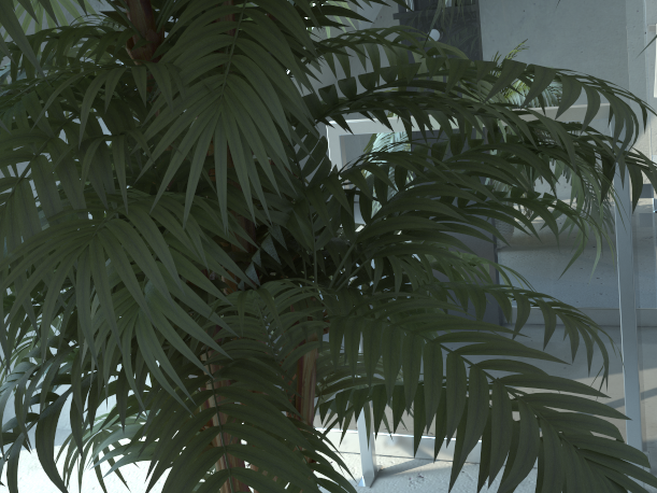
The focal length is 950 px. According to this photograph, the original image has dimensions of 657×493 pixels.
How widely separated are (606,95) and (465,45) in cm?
136

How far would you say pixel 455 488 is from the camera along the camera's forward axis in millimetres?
2259

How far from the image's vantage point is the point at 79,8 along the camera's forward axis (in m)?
2.40

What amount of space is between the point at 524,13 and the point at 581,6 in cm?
12

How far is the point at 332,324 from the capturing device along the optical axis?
3.04 feet

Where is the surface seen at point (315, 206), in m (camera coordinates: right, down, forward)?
(-0.01, -0.04, 0.93)

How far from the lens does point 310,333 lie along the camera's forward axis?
3.30ft

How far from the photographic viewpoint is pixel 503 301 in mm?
980

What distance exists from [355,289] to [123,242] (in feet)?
1.30

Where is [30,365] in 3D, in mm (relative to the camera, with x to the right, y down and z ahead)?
(-317, 126, 1008)

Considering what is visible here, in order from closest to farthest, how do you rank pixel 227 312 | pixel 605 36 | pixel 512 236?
pixel 227 312 → pixel 605 36 → pixel 512 236

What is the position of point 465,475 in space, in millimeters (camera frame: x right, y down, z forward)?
(320, 536, 2313)

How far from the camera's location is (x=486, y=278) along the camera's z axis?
113 cm

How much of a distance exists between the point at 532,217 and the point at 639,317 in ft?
3.43

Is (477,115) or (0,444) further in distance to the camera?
(477,115)

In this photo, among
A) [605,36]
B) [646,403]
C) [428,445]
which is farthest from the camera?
[646,403]

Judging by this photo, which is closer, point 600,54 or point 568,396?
point 568,396

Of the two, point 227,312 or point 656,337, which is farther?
point 656,337

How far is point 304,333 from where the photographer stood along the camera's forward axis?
984 mm

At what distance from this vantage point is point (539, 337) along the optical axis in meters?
2.23

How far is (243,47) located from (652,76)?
240cm

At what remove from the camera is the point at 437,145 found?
1.07m

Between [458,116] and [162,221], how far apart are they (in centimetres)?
45
